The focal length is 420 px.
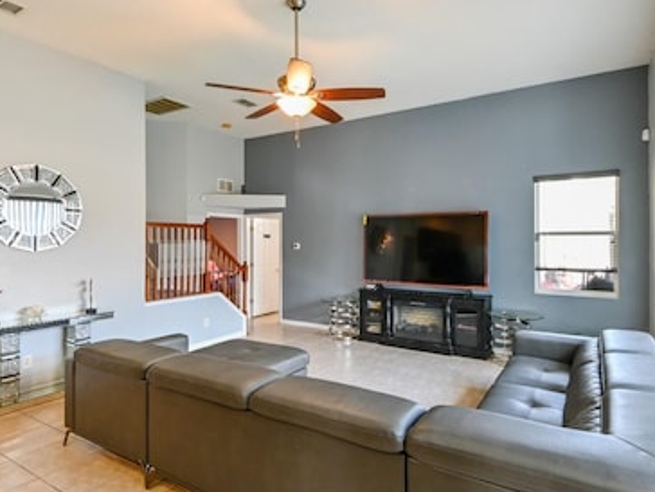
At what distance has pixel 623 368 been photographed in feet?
7.51

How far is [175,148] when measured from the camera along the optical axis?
707 cm

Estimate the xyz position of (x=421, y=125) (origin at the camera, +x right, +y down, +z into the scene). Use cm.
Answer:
(144, -186, 624)

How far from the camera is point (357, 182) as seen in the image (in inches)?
271

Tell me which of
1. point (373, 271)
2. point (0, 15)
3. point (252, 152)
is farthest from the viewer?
point (252, 152)

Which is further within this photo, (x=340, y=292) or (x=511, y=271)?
(x=340, y=292)

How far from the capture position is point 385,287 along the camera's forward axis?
6505 millimetres

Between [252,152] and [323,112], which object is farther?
[252,152]

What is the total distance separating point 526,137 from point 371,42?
103 inches

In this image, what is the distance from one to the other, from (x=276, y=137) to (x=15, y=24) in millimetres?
4375

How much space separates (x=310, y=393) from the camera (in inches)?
76.4

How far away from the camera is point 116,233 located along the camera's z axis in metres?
4.93

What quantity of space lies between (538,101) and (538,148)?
2.01 feet

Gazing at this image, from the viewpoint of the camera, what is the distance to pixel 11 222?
407 cm

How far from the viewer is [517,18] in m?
3.66

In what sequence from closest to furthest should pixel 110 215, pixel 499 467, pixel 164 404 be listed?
pixel 499 467, pixel 164 404, pixel 110 215

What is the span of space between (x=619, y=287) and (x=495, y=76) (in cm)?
294

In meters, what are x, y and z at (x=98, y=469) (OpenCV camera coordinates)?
(-1.53, 1.47, 2.86)

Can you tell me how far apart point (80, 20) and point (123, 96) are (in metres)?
1.25

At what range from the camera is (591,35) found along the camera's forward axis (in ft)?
13.0

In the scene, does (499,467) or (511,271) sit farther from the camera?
(511,271)

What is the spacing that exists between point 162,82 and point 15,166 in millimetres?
1973

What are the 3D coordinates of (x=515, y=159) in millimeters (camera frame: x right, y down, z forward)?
(2537, -1185, 5530)
